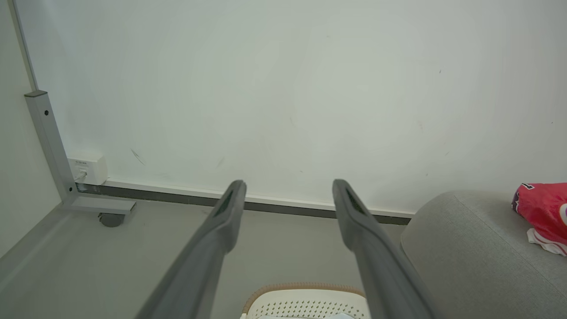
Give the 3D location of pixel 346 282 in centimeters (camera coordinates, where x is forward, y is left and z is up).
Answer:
(64.9, -19.0, -34.5)

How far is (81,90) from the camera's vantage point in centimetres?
57.9

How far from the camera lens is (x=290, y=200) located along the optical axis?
2.694 feet

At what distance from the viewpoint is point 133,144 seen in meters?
0.668

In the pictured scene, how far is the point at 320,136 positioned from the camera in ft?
2.307

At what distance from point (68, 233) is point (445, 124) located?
48.12 inches

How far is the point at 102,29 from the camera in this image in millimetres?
513

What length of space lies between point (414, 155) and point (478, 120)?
0.773 feet

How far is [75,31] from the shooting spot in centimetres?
50.9

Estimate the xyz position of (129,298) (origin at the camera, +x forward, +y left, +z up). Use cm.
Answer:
(49.4, 36.7, -30.8)

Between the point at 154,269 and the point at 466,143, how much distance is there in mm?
1083

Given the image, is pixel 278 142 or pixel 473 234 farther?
pixel 278 142

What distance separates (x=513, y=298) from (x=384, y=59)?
61.3 cm

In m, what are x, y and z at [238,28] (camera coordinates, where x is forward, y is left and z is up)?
(0.539, 0.116, 0.358)

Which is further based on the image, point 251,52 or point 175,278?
point 251,52

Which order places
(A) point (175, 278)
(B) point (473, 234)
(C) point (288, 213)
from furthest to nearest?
(C) point (288, 213)
(B) point (473, 234)
(A) point (175, 278)

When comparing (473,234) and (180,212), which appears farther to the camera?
(180,212)

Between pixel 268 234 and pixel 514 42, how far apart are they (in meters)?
0.964

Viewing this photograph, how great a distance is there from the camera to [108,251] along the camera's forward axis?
57.9 centimetres

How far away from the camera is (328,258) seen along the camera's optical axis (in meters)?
0.717

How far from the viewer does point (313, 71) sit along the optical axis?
1.975 ft

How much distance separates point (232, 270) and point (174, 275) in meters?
0.624

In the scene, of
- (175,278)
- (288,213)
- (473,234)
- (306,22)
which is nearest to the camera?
(175,278)
